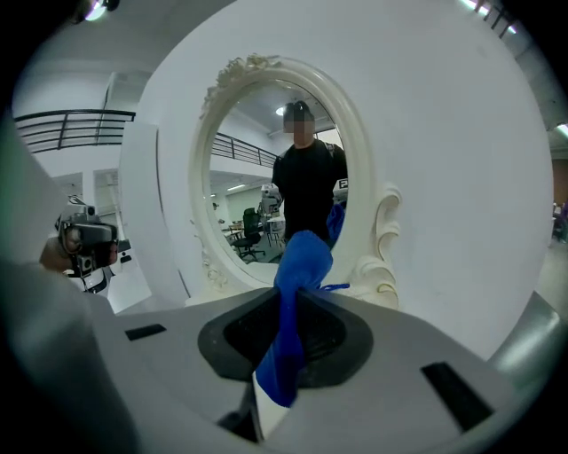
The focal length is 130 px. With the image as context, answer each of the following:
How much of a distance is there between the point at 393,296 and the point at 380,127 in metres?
0.323

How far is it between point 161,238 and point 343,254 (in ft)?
3.491

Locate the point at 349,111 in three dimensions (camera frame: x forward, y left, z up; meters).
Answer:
(0.175, -0.106, 0.192)

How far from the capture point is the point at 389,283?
21.7 centimetres

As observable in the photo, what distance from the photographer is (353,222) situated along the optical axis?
0.780 ft

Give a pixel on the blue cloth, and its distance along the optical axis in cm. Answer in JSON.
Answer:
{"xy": [292, 318], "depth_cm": 9.4}

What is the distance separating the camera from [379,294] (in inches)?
9.11

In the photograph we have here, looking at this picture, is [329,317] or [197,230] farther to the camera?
[197,230]

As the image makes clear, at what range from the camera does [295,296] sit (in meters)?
0.097

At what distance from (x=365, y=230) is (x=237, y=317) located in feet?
0.765

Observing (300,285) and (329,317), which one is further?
(300,285)

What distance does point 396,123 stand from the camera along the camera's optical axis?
0.155 meters

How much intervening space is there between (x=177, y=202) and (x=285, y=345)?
0.786 meters

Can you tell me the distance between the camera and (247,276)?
1.345ft

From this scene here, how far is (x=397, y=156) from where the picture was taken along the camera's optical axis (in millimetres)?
169

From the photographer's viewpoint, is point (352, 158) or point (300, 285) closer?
point (300, 285)

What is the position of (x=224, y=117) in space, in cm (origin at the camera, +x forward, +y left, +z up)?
(34.0, 20.2, 34.4)

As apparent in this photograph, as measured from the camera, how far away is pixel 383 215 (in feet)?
0.645
